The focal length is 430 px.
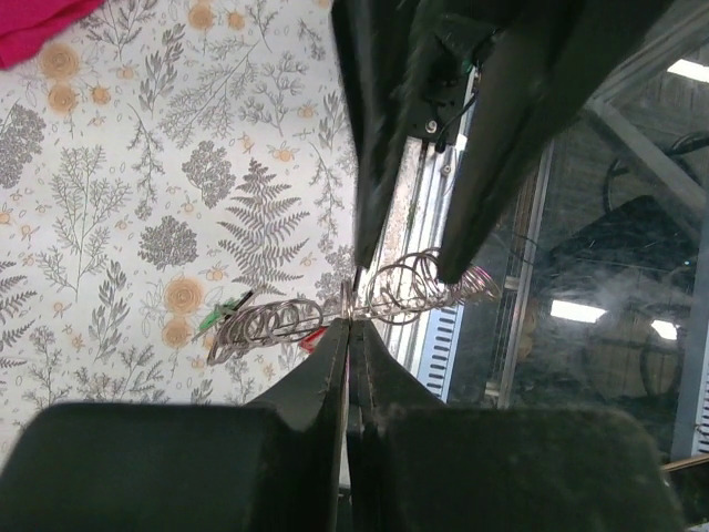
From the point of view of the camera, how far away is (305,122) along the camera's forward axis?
0.499m

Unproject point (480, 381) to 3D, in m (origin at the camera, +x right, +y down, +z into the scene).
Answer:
(0.146, 0.130, 0.511)

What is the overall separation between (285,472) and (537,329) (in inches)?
21.12

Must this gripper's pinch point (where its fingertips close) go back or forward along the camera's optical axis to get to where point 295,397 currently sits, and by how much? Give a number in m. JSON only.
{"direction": "back", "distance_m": 0.070}

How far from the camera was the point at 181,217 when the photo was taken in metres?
0.473

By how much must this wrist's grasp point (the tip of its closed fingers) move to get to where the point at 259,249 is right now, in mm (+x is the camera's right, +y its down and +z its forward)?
(-105, -43, 334)

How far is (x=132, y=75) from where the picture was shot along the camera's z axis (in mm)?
474

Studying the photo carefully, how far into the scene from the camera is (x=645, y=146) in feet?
1.856

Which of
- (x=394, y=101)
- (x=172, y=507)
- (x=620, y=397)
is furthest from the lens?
(x=620, y=397)

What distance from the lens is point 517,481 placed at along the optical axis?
30 millimetres

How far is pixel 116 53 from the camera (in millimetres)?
473

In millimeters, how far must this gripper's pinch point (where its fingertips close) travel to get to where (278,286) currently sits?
345

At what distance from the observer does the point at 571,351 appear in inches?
20.87

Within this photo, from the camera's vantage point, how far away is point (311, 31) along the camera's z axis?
1.661 ft

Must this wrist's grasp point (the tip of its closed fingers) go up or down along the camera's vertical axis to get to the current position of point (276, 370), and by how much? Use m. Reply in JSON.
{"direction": "down", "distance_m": 0.091}

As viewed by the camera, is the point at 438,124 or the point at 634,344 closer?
the point at 438,124

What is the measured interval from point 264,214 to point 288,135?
9.6 centimetres

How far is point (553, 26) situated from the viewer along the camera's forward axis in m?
0.079

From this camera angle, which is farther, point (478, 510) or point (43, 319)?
point (43, 319)

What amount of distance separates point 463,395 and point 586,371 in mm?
163

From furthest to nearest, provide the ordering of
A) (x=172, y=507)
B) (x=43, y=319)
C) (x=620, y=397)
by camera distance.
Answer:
(x=620, y=397) → (x=43, y=319) → (x=172, y=507)

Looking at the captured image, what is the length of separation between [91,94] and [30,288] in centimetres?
21.9

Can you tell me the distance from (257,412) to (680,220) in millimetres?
695

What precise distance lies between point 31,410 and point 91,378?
65 mm

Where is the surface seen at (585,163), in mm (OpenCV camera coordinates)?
(294, -140, 551)

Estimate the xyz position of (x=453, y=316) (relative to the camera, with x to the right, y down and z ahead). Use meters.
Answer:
(0.114, 0.053, 0.511)

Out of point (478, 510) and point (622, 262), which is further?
point (622, 262)
